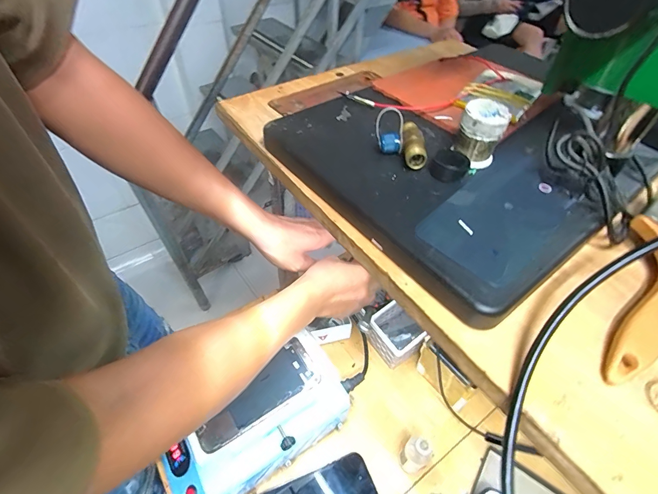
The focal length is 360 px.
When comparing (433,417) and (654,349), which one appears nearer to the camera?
(654,349)

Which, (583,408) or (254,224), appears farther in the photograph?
(254,224)

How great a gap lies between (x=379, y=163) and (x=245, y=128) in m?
0.15

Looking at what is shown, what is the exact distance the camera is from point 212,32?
144.2cm

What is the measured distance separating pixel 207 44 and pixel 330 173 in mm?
1476

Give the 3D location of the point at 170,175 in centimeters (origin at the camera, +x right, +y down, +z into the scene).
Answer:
(-17.8, -8.0, 40.4)

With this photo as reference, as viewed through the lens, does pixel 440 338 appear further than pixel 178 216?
No

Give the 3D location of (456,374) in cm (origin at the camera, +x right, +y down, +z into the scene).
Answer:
(18.2, 18.1, 51.3)

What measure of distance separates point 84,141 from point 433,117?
0.35 m

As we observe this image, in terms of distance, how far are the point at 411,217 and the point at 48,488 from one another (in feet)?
0.85

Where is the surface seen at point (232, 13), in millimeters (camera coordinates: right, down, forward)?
(-377, -916, 1409)

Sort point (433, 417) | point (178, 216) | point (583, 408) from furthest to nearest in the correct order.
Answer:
point (178, 216) → point (433, 417) → point (583, 408)

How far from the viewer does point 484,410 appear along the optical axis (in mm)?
560

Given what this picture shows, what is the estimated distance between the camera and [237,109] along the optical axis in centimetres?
39.1

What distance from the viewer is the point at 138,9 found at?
134.5cm

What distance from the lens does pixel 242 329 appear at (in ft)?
1.19

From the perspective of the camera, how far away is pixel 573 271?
0.836 feet

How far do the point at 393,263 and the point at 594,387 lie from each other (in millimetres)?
134

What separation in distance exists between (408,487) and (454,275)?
40.9 cm

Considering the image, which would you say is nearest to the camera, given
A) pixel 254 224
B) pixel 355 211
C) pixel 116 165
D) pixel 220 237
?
pixel 355 211

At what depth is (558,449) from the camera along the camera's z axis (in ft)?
0.60

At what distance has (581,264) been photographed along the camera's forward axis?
261 mm

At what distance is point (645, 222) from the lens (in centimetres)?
25.4
